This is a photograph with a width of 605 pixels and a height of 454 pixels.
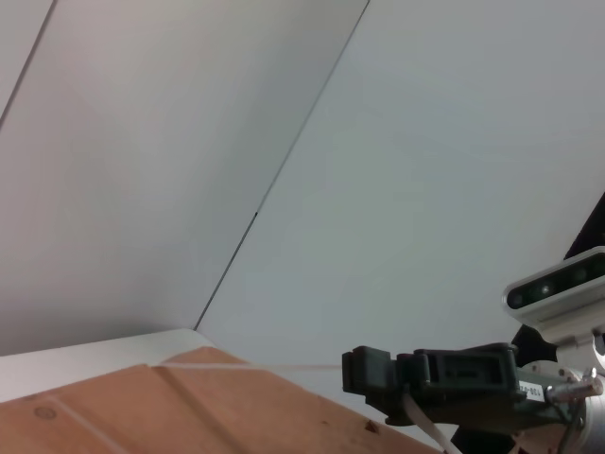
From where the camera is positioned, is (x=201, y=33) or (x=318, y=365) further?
(x=318, y=365)

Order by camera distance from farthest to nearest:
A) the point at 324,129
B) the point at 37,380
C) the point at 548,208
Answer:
the point at 324,129
the point at 548,208
the point at 37,380

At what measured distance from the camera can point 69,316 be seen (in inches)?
28.46

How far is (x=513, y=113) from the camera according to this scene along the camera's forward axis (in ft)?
2.335

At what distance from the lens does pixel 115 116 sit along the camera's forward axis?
2.088 ft

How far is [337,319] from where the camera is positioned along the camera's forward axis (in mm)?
799

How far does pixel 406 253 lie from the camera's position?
0.762 m

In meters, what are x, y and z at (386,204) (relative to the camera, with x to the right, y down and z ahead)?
(0.121, -0.033, 0.777)

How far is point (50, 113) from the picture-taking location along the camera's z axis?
0.584 meters

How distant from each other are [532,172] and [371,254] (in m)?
0.226

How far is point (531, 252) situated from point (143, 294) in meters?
0.506

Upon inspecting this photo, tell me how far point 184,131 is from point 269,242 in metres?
0.223

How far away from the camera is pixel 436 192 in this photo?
2.454 feet

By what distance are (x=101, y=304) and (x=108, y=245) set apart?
8.8 cm

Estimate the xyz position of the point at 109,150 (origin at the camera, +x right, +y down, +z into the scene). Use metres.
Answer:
(-0.210, -0.088, 0.651)

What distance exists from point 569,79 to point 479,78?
103 mm

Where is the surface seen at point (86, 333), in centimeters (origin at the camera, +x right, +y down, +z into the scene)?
(-27.3, 13.6, 75.6)

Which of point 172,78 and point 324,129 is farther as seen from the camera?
point 324,129

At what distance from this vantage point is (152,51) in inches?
24.79

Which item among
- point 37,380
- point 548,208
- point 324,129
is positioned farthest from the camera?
point 324,129

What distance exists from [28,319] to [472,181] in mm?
563

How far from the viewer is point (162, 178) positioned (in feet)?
2.366
